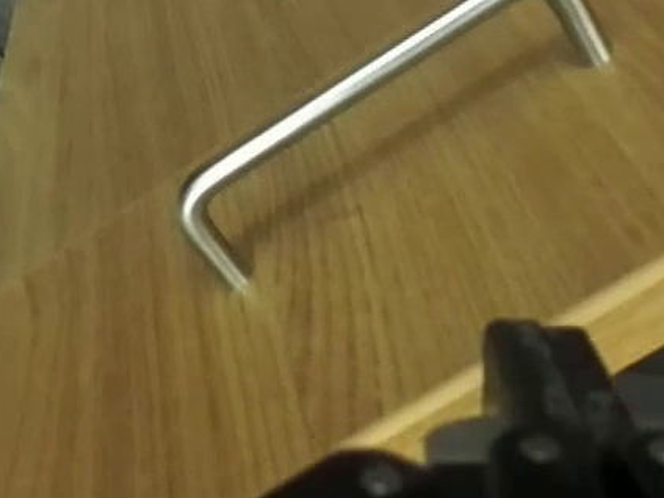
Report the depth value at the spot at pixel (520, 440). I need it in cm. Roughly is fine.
13 cm

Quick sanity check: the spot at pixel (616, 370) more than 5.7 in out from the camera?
Yes

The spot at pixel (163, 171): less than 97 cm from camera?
Yes

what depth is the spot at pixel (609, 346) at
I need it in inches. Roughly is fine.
9 in

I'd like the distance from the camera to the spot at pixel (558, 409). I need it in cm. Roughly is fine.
14 cm

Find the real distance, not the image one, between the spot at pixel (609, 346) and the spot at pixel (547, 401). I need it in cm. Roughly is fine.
9 cm

